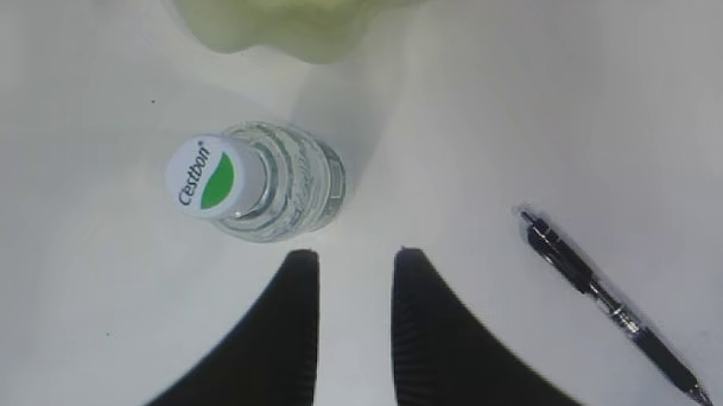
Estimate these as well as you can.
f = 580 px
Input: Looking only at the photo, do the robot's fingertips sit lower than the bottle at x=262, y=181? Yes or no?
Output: Yes.
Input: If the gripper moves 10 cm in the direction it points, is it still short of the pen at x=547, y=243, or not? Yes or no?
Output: Yes.
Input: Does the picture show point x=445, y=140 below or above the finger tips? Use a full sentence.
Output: In the picture, point x=445, y=140 is above the finger tips.
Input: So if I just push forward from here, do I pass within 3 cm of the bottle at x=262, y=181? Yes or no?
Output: No.
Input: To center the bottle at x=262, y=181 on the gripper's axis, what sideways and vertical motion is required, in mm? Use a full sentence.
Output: The alignment correction needed for the bottle at x=262, y=181 in the gripper's own frame is 34 mm to the left and 24 mm down.
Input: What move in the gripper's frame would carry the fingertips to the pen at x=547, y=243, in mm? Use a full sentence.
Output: Measured from the fingertips in the end effector's frame, the pen at x=547, y=243 lies 118 mm to the right, 111 mm down and 204 mm forward.
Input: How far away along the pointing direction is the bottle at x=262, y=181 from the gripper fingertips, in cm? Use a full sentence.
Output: Moving straight along its axis, the tool tip reaches the level of the bottle at x=262, y=181 after 10.5 cm.
